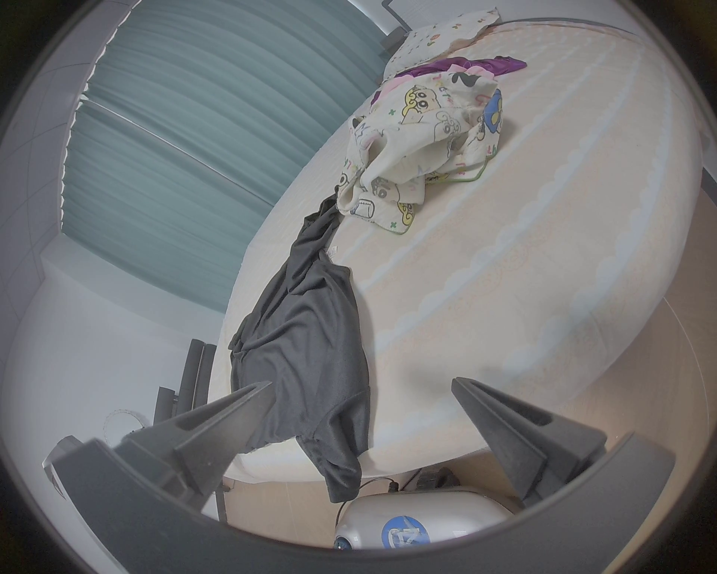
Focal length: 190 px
Given the spot at <202, 369> and the spot at <462, 242>, the farther one from the lens is the spot at <202, 369>.
Measured from the camera, the farther of the spot at <287, 175> and the spot at <367, 455> is the spot at <287, 175>.
As far as I can tell, the spot at <288, 361> is 27 cm from the camera.
